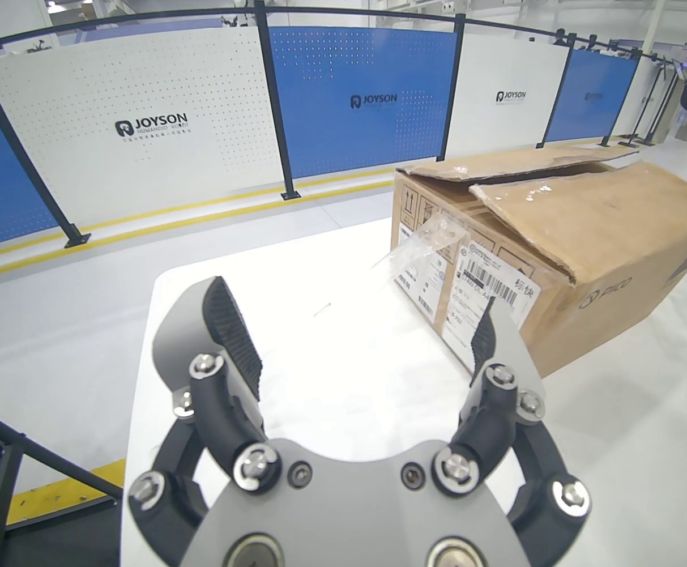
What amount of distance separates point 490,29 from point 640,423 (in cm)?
290.0

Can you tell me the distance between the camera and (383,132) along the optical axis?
2.223 m

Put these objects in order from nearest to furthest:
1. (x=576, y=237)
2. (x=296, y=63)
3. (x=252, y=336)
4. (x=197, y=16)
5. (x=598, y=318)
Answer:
1. (x=576, y=237)
2. (x=598, y=318)
3. (x=252, y=336)
4. (x=197, y=16)
5. (x=296, y=63)

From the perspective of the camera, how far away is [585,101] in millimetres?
2698

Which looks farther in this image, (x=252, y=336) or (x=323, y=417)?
(x=252, y=336)

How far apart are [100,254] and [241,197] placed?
1006 millimetres

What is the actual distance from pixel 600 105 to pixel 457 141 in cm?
210.0

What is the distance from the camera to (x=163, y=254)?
167.6 cm

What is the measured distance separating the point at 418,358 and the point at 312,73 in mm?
2145

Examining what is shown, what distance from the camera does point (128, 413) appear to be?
0.909m

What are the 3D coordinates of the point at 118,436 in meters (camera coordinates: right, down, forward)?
(-0.727, 0.492, 0.849)

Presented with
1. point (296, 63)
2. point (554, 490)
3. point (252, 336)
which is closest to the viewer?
point (554, 490)

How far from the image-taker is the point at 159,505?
63 millimetres

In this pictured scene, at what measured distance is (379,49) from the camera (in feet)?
5.994

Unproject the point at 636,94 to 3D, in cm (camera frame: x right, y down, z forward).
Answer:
(381.2, -248.9, 294.7)

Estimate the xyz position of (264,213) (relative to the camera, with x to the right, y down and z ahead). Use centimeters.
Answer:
(-57.9, -51.6, 200.2)

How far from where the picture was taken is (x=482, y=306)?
245mm

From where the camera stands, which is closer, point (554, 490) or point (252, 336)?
point (554, 490)

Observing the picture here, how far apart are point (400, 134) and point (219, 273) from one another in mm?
2323

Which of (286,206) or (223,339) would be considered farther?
(286,206)

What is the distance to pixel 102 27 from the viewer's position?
135.1cm

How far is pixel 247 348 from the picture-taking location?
0.355 feet

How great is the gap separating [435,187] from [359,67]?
6.976 ft
